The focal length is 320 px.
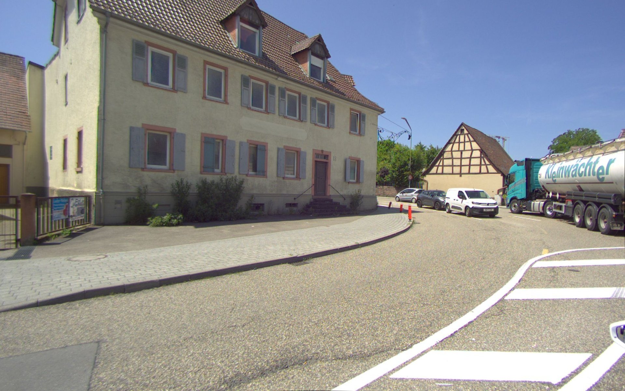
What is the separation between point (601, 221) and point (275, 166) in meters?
14.6

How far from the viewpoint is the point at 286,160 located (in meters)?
17.9

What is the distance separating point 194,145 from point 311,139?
7.17m

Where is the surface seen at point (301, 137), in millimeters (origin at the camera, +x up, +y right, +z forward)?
(3356, -777, 18387)

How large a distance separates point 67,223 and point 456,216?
18.6 meters

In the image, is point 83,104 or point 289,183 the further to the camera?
point 289,183

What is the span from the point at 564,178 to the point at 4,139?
106 feet

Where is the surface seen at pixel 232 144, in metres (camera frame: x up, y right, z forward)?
(2.42, -3.89, 15.15)

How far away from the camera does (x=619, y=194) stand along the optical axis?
1276 centimetres

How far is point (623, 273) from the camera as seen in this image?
6.27m

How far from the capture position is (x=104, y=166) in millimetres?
11556

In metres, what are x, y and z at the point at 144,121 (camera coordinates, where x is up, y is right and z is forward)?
(2.83, -6.62, 12.40)

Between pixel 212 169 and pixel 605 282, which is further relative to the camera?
pixel 212 169

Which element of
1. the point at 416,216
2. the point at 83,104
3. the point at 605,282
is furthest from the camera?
the point at 416,216

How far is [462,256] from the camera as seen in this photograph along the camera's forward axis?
778 centimetres

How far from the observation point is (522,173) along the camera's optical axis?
23000 millimetres

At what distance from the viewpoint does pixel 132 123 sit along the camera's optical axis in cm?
1215

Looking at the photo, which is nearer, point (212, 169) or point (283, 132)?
point (212, 169)

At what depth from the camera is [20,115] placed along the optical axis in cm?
1986

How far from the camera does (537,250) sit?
872 centimetres

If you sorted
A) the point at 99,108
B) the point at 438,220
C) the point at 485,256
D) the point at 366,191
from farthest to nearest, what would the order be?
the point at 366,191, the point at 438,220, the point at 99,108, the point at 485,256

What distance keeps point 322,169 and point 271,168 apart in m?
4.03

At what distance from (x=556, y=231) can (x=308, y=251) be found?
1110 centimetres
